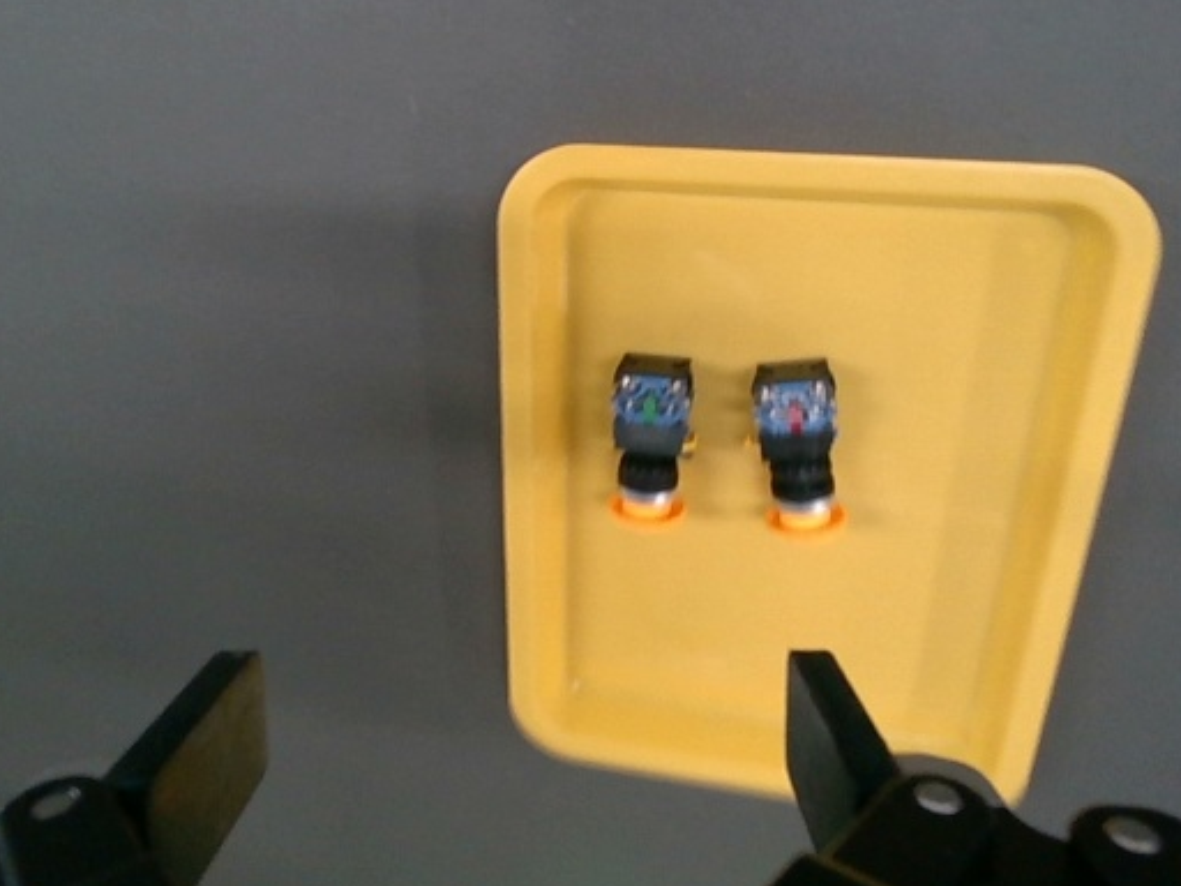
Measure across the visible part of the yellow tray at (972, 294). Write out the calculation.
Actual span ≈ 26.5 cm
Edges: (504, 460), (1101, 487)
Apparent span = √((1101 - 504)² + (487 - 460)²) = 598 px
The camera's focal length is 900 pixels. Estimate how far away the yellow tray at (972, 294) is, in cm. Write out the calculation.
Distance from the camera = focal length · actual span / apparent span = 900 · 26.5 / 598 = 39.9 cm
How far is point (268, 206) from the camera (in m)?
0.450
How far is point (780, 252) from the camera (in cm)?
39.9
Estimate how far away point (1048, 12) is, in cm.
34.6
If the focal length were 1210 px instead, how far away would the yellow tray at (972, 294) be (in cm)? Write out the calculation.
Distance from the camera = focal length · actual span / apparent span = 1210 · 26.5 / 598 = 53.6 cm
